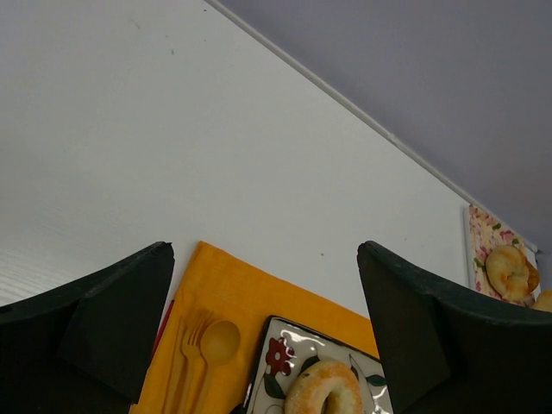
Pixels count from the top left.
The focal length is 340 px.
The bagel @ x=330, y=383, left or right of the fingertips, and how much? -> Right by 60 millimeters
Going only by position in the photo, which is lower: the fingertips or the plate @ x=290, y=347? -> The plate @ x=290, y=347
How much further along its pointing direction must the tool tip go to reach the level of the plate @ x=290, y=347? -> 36 millimeters
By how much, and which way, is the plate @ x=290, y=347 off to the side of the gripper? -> Right by 19 millimeters
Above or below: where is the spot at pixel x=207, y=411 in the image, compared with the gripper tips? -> Below
